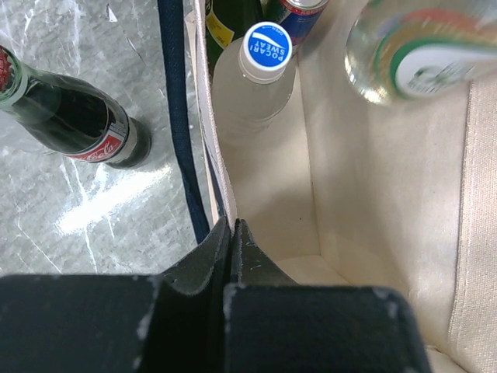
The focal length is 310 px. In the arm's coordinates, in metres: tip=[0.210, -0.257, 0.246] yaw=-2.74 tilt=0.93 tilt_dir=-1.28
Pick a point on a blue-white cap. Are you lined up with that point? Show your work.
Blue-white cap: at (266, 47)
Spot straight below the gripper: (215, 209)
Offset right in the picture ≈ 0.019 m
Offset up in the picture ≈ 0.102 m
Picture right, in the arm's axes = (cos(yaw), sin(yaw)) = (cos(-2.74), sin(-2.74)) = (-0.920, -0.391)
Picture up, in the arm's axes = (-sin(yaw), cos(yaw)) = (0.391, -0.920)
Move = offset right * picture right + offset up * picture up = 0.019 * (-0.920, -0.391) + 0.102 * (0.391, -0.920) = (0.022, -0.101) m
Target = tip + move = (0.210, -0.257) + (0.022, -0.101) = (0.232, -0.358) m
Length of the move = sqrt(0.022^2 + (-0.101)^2) = 0.103 m
Lined up (within 0.02 m)? 0.103 >= 0.02, so no
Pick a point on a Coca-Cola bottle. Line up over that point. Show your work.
Coca-Cola bottle: at (67, 114)
Spot straight below the gripper: (215, 209)
Offset right in the picture ≈ -0.099 m
Offset up in the picture ≈ 0.063 m
Picture right, in the arm's axes = (cos(yaw), sin(yaw)) = (cos(-2.74), sin(-2.74)) = (-0.920, -0.391)
Picture up, in the arm's axes = (-sin(yaw), cos(yaw)) = (0.391, -0.920)
Move = offset right * picture right + offset up * picture up = -0.099 * (-0.920, -0.391) + 0.063 * (0.391, -0.920) = (0.116, -0.019) m
Target = tip + move = (0.210, -0.257) + (0.116, -0.019) = (0.326, -0.276) m
Length of the move = sqrt(0.116^2 + (-0.019)^2) = 0.118 m
Already lined up (within 0.02 m)? 0.118 >= 0.02, so no
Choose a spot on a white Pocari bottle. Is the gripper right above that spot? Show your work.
White Pocari bottle: at (254, 71)
Spot straight below the gripper: (215, 209)
Offset right in the picture ≈ 0.012 m
Offset up in the picture ≈ 0.088 m
Picture right, in the arm's axes = (cos(yaw), sin(yaw)) = (cos(-2.74), sin(-2.74)) = (-0.920, -0.391)
Picture up, in the arm's axes = (-sin(yaw), cos(yaw)) = (0.391, -0.920)
Move = offset right * picture right + offset up * picture up = 0.012 * (-0.920, -0.391) + 0.088 * (0.391, -0.920) = (0.023, -0.086) m
Target = tip + move = (0.210, -0.257) + (0.023, -0.086) = (0.233, -0.343) m
Length of the move = sqrt(0.023^2 + (-0.086)^2) = 0.089 m
Lined up (within 0.02 m)? 0.089 >= 0.02, so no
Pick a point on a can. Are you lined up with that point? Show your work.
Can: at (297, 15)
Spot straight below the gripper: (215, 209)
Offset right in the picture ≈ 0.064 m
Offset up in the picture ≈ 0.175 m
Picture right, in the arm's axes = (cos(yaw), sin(yaw)) = (cos(-2.74), sin(-2.74)) = (-0.920, -0.391)
Picture up, in the arm's axes = (-sin(yaw), cos(yaw)) = (0.391, -0.920)
Move = offset right * picture right + offset up * picture up = 0.064 * (-0.920, -0.391) + 0.175 * (0.391, -0.920) = (0.010, -0.186) m
Target = tip + move = (0.210, -0.257) + (0.010, -0.186) = (0.220, -0.443) m
Length of the move = sqrt(0.010^2 + (-0.186)^2) = 0.186 m
Lined up (within 0.02 m)? 0.186 >= 0.02, so no
